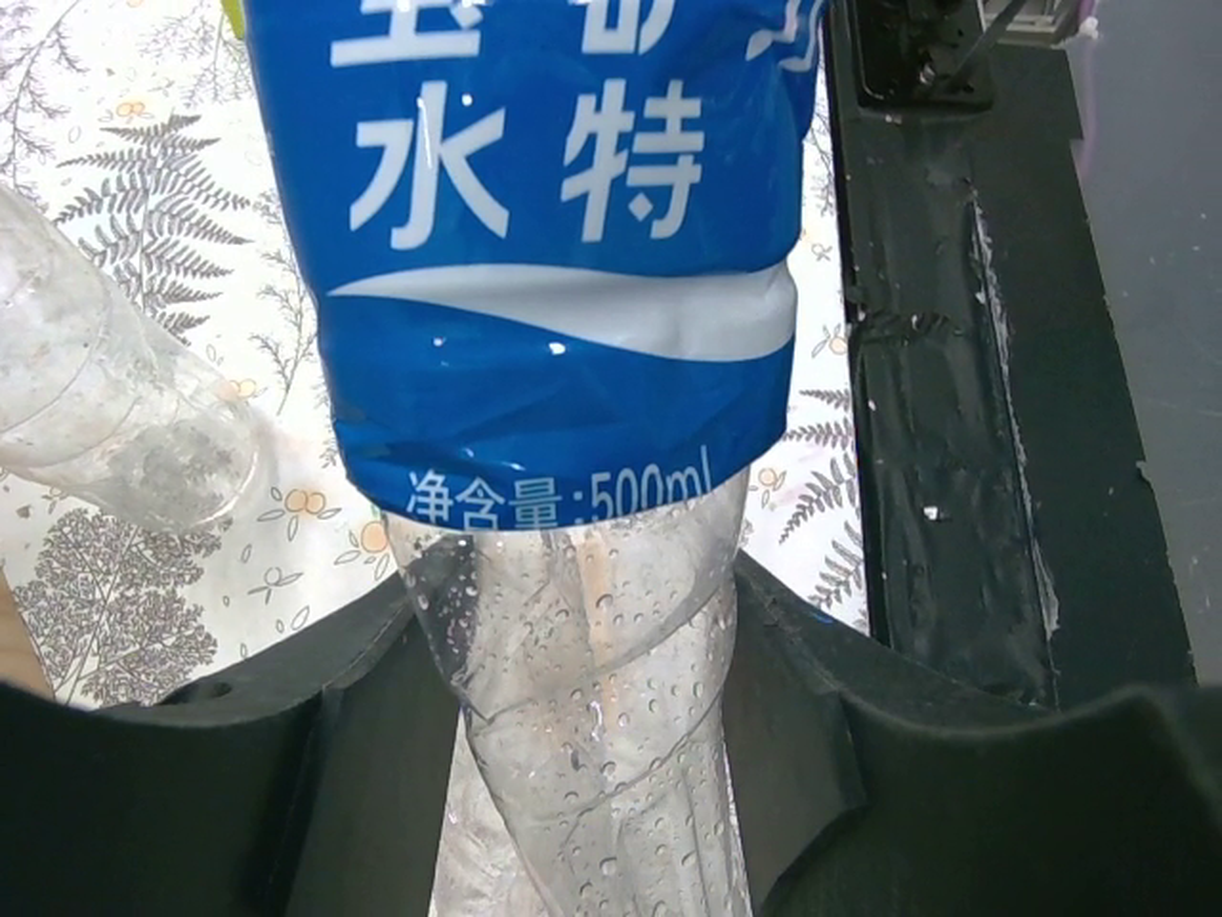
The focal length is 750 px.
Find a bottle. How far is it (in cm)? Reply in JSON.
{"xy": [117, 419], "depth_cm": 20.9}
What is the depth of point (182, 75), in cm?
38.5
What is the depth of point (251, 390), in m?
0.321
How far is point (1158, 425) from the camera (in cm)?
32.5
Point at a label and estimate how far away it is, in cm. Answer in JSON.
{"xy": [541, 195], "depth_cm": 6.0}
